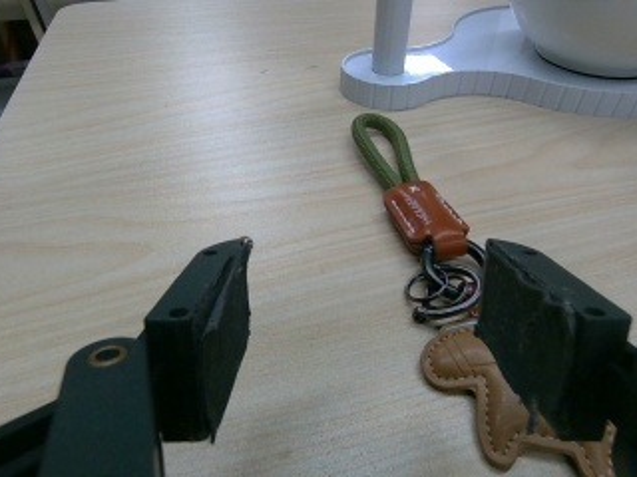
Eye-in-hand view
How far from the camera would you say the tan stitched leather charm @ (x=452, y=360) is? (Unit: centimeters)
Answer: approximately 12.8 cm
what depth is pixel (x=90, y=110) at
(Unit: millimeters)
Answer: approximately 253 mm
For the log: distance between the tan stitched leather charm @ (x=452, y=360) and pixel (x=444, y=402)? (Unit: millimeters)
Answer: approximately 12 mm
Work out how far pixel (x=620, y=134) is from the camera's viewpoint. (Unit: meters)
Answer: approximately 0.235 m
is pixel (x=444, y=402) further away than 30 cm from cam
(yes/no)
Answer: no
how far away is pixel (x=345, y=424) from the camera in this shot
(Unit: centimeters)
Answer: approximately 11.9 cm
